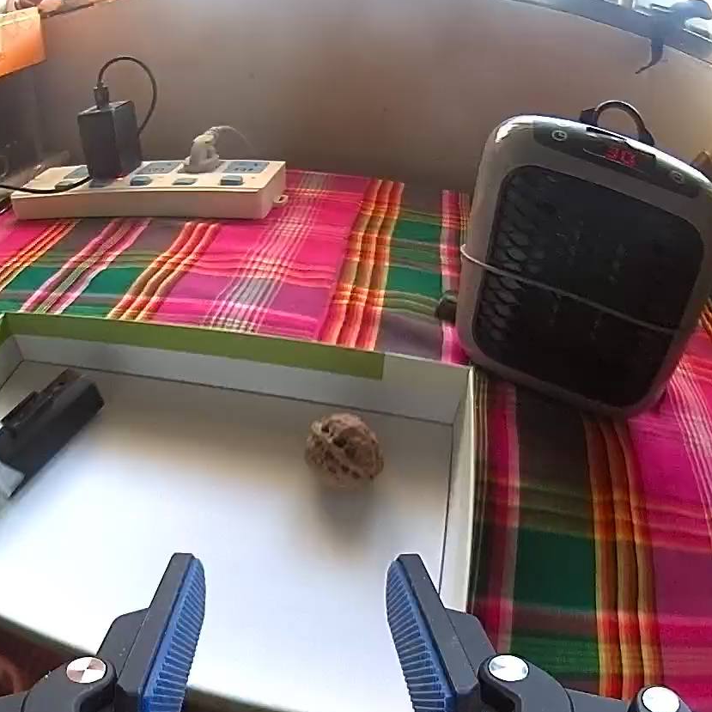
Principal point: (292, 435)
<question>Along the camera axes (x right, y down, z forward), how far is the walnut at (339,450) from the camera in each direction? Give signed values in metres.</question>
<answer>(0.018, 0.006, 0.197)</answer>
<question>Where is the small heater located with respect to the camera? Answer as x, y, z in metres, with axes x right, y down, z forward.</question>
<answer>(0.125, -0.082, 0.182)</answer>
